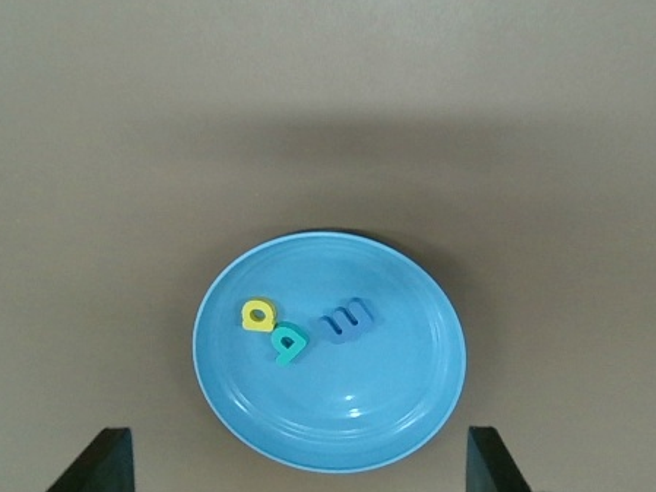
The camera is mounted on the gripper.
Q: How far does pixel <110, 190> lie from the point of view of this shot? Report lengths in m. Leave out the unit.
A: 0.407
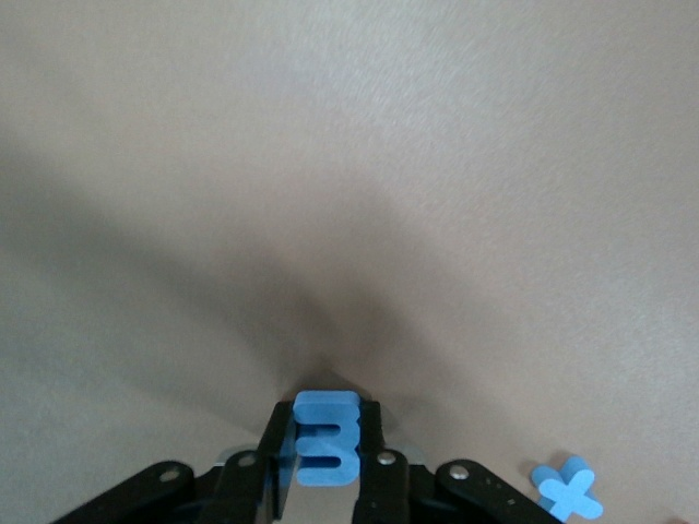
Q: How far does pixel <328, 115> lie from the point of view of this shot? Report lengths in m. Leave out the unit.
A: 0.132
